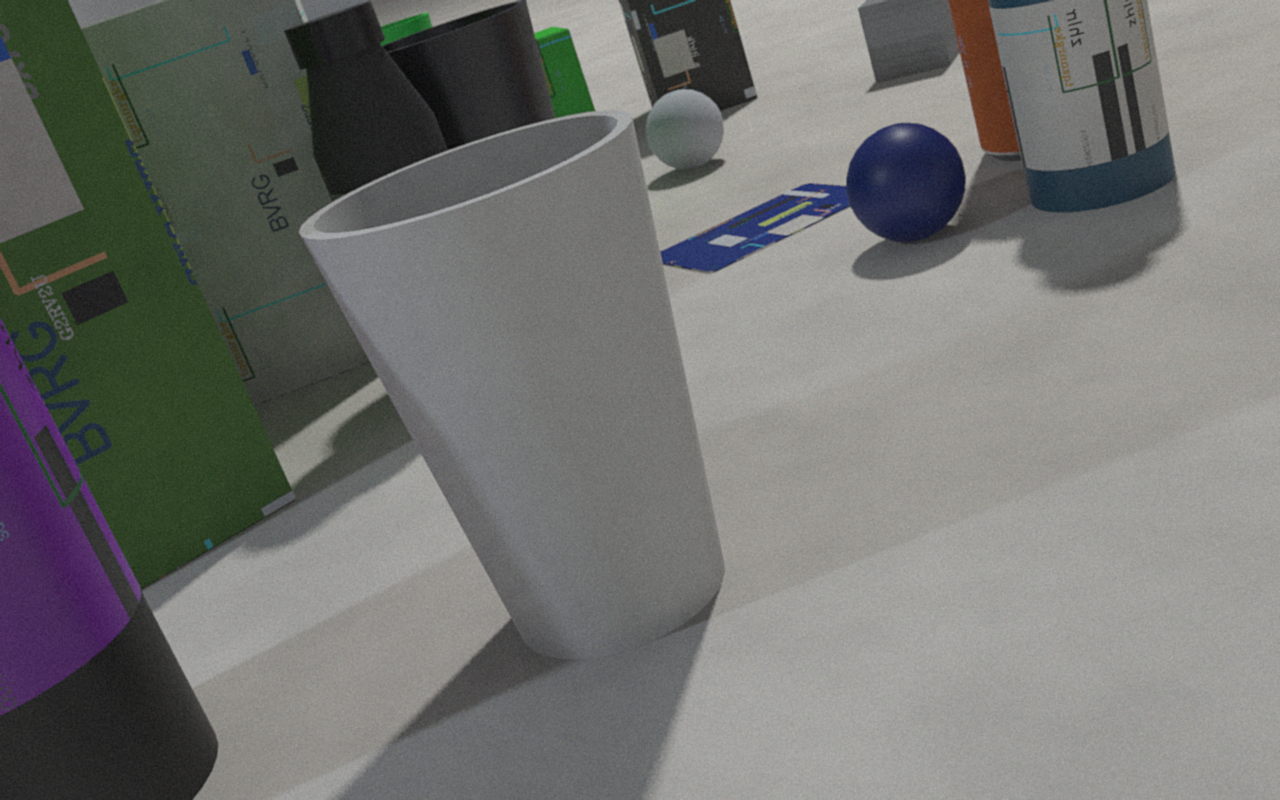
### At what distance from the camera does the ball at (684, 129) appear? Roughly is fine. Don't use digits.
Sixty-six centimetres.

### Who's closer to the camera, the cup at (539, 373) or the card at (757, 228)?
The cup.

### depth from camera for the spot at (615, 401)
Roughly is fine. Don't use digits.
Twenty-six centimetres.

